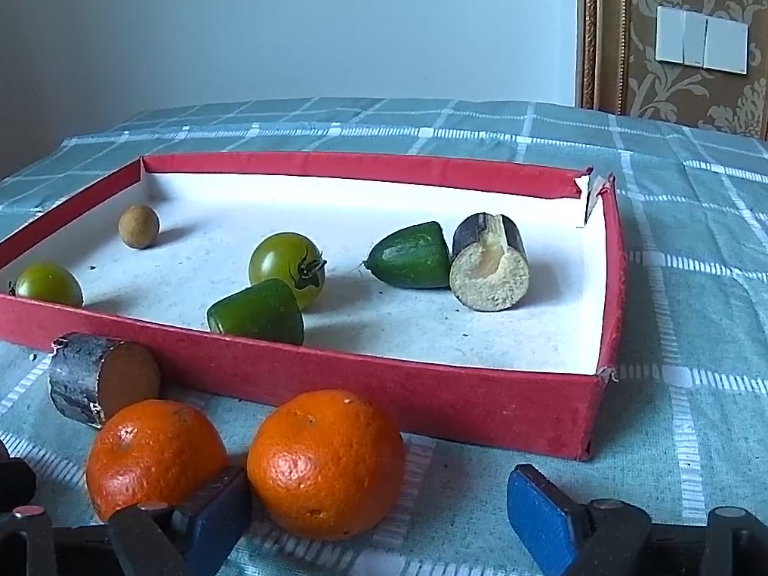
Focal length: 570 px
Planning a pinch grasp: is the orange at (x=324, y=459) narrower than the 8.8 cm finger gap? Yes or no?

Yes.

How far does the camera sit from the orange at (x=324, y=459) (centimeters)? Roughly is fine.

14 cm.

